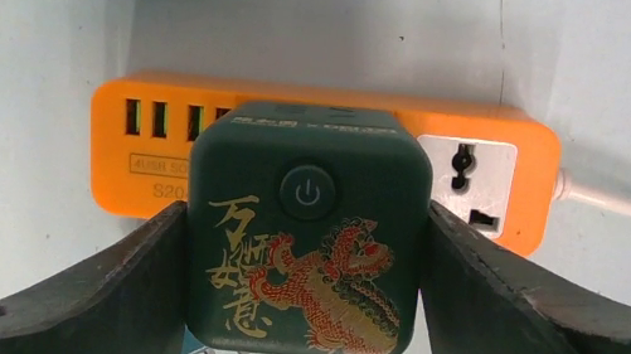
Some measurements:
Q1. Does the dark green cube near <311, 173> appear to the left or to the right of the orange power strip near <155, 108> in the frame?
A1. Right.

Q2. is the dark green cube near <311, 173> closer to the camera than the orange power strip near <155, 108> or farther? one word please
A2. Closer.

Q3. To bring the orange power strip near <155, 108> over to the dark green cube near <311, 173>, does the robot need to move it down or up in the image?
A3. Down.

